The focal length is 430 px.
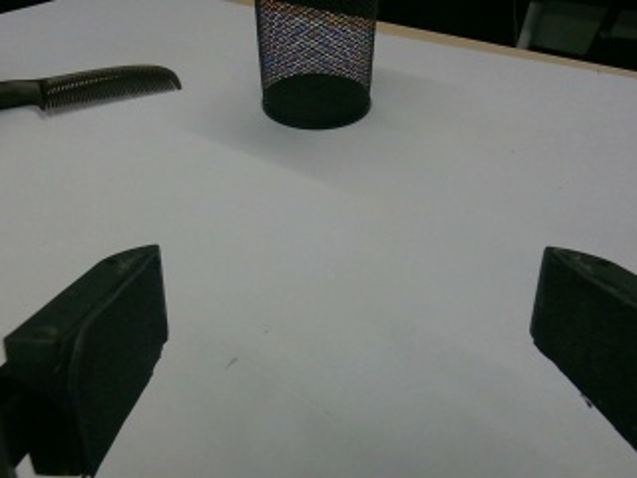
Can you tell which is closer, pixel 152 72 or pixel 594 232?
pixel 594 232

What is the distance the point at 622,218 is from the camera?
9.32 inches

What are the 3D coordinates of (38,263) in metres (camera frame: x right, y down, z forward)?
(-0.137, 0.012, 0.208)

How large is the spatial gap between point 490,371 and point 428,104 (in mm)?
226

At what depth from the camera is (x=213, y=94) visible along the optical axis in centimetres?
34.3

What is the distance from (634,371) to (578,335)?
0.041 ft

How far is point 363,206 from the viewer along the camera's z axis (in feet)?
0.799

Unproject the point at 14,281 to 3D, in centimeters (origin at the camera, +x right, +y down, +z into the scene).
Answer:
(-14.3, 2.0, 20.0)

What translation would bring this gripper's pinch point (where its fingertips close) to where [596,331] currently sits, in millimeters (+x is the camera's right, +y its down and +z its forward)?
(43, 10, -34)

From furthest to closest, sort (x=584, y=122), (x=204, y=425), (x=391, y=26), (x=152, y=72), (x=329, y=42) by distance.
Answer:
(x=391, y=26) → (x=152, y=72) → (x=584, y=122) → (x=329, y=42) → (x=204, y=425)

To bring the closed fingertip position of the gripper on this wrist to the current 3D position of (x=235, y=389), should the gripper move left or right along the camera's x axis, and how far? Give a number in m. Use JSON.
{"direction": "left", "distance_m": 0.038}

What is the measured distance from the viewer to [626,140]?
0.296m

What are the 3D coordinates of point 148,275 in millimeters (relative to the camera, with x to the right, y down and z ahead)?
(-33, 7, 83)

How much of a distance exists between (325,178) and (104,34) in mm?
339

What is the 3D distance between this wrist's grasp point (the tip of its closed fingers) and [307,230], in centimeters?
11.7

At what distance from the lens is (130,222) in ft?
0.759

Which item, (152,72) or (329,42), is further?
(152,72)

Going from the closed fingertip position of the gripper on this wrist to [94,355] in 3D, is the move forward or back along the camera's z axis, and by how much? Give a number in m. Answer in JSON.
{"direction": "back", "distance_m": 0.049}

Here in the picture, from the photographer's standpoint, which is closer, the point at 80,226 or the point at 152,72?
the point at 80,226

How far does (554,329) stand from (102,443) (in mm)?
86

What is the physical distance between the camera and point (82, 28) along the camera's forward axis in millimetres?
455

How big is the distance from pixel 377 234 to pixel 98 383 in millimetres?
175

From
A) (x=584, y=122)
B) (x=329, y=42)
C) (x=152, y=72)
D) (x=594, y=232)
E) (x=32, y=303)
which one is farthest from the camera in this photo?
(x=152, y=72)

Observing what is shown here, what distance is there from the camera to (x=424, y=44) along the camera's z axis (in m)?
0.426

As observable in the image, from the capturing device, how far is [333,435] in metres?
0.151

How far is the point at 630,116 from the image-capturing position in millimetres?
321

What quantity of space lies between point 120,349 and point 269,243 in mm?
150
